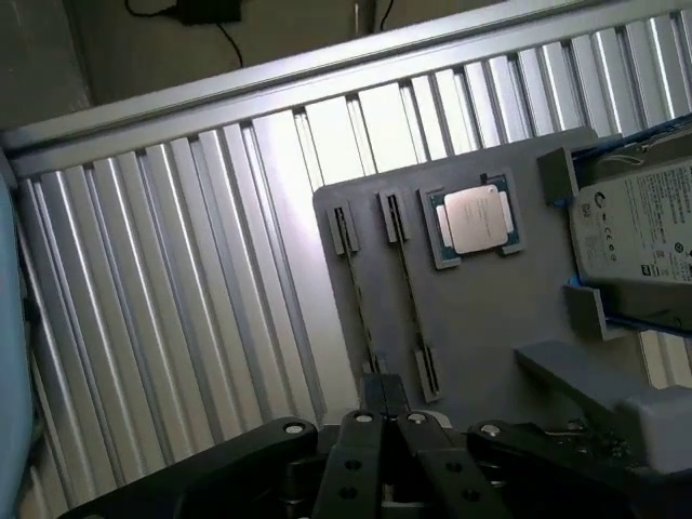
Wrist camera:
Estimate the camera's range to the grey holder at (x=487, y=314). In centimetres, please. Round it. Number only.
30
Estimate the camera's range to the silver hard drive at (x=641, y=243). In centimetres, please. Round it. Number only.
23
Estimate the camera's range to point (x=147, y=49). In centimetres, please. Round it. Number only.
114
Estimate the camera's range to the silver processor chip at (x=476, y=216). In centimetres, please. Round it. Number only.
29
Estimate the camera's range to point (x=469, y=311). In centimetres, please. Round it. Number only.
30
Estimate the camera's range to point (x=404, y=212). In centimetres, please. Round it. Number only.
28
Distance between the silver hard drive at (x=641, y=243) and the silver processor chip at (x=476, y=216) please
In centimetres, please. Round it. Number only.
10
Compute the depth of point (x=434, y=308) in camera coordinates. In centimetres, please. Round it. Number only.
30
